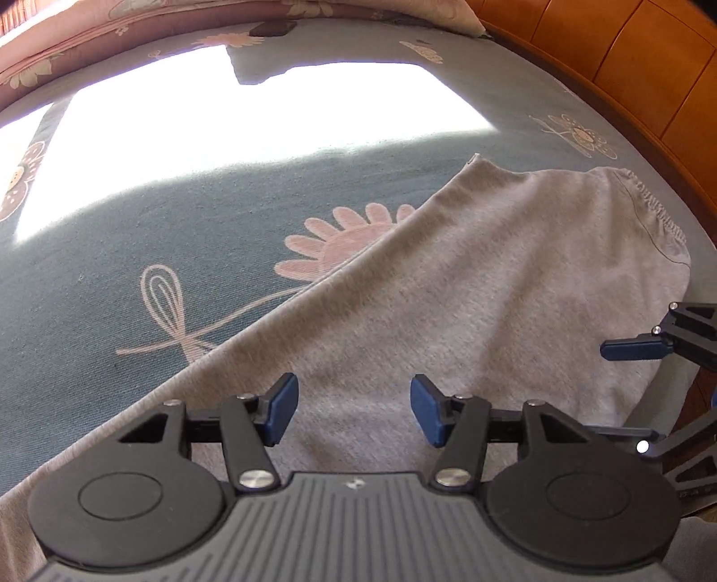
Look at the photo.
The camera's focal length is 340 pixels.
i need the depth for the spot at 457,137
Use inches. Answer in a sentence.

In this image, the depth of the spot at 457,137 is roughly 13.8 in.

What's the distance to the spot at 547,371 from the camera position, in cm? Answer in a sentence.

The depth of the spot at 547,371 is 20.6 cm.

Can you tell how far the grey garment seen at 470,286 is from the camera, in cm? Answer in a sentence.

The grey garment seen at 470,286 appears at a camera distance of 23.0 cm.

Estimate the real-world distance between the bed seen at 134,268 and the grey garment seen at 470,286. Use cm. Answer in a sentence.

The direct distance between the bed seen at 134,268 and the grey garment seen at 470,286 works out to 23.9 cm.

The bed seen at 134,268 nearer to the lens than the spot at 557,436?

No.

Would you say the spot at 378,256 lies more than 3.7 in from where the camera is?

Yes.

